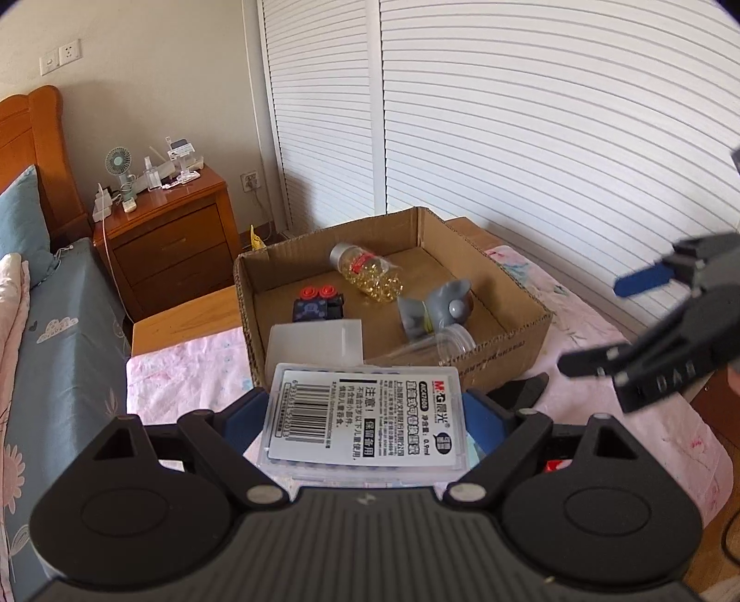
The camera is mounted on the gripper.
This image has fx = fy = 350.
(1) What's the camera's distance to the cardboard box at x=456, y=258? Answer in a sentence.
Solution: The depth is 40 cm.
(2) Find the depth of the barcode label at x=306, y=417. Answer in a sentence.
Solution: It's roughly 13 cm from the lens.
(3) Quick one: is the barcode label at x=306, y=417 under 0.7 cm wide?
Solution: no
